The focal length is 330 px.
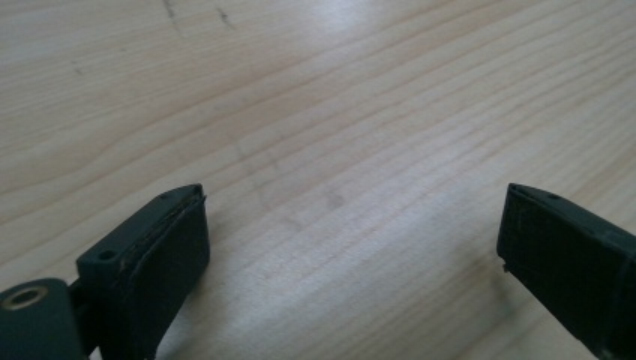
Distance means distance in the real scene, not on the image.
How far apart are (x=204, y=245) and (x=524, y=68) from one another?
14.9 centimetres

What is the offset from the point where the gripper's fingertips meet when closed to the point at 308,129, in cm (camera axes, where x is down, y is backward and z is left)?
(-2.5, -0.9, 1.4)

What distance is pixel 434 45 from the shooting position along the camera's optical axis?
145 mm

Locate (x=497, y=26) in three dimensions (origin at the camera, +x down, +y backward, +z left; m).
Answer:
(-0.073, -0.154, -0.086)

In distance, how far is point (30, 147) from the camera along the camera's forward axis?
112mm

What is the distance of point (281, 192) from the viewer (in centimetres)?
11.0

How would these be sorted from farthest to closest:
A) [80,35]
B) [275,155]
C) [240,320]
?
[80,35], [275,155], [240,320]

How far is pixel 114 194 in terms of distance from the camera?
10.6 centimetres

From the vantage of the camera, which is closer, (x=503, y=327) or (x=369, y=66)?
(x=503, y=327)

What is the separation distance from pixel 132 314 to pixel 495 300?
3.79 inches

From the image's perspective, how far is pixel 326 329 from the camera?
0.301 ft

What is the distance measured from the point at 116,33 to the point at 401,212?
13.9cm

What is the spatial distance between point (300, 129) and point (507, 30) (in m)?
0.114

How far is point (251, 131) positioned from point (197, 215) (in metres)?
0.048

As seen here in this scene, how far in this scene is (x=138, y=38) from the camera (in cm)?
13.8

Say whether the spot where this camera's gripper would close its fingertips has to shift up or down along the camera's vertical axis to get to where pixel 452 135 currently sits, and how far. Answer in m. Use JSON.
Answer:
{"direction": "up", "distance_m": 0.023}

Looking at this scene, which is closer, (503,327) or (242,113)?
(503,327)

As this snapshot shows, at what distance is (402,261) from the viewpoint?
101mm

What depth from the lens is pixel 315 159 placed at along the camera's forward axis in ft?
0.381

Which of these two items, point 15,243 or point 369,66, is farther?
point 369,66

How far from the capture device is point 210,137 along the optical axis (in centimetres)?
11.8

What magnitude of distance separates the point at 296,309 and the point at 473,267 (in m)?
0.056

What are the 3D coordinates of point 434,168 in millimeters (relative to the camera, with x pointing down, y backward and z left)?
(-4, -117, -42)

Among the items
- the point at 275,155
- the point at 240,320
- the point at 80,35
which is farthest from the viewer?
the point at 80,35

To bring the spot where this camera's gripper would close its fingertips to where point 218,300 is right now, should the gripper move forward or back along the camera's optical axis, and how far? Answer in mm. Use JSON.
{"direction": "back", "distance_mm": 19}

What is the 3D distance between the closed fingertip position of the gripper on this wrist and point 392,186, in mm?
16

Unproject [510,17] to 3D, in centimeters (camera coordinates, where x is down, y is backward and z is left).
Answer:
(-7.9, -15.7, -9.5)
